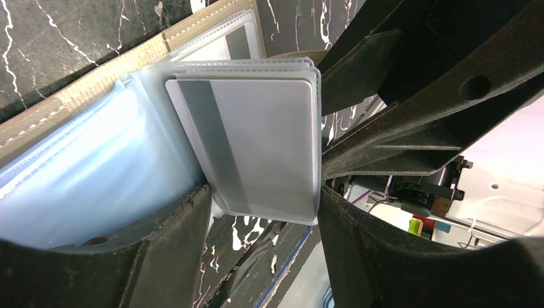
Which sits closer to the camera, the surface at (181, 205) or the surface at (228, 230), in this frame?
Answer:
The surface at (181, 205).
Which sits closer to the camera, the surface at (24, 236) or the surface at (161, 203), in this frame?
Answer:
The surface at (24, 236).
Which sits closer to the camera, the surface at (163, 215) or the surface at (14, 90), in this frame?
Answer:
The surface at (14, 90).
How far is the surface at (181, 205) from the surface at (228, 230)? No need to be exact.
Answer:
0.09 meters.
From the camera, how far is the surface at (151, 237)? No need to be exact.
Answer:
0.08 meters.
